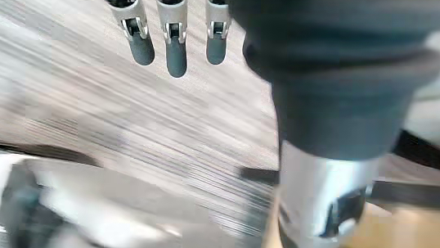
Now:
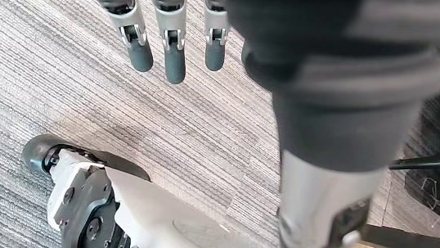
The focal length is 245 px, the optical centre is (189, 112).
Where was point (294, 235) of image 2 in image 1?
on the gripper
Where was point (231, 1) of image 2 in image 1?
on the gripper
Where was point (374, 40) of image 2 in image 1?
on the gripper
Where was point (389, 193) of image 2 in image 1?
hidden
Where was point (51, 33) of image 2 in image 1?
out of view
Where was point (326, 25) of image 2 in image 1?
on the gripper
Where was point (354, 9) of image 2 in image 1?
on the gripper
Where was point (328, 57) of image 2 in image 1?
on the gripper
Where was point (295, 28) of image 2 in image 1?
on the gripper
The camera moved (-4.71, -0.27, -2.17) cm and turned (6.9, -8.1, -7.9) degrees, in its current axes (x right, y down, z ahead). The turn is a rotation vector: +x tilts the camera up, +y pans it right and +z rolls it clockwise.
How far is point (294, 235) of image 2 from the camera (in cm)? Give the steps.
Match in image 1: it moves with the camera, so can't triangulate
Estimated depth ≈ 7.6 cm
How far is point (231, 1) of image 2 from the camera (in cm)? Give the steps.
Match in image 1: it moves with the camera, so can't triangulate
Estimated depth ≈ 5.5 cm
